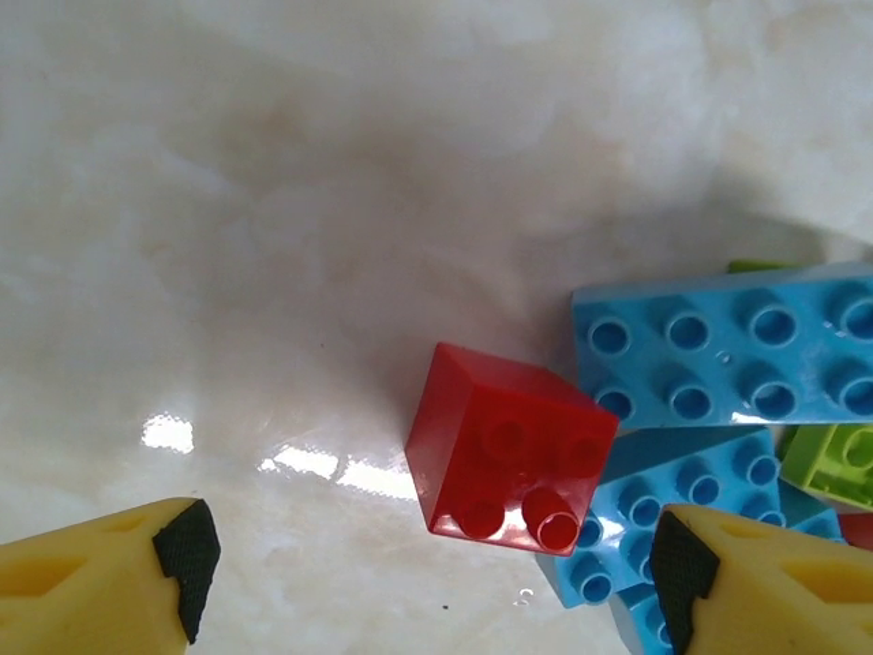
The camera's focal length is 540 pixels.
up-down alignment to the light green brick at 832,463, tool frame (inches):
1.2 down
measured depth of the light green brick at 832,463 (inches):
6.0
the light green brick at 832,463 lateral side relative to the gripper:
right
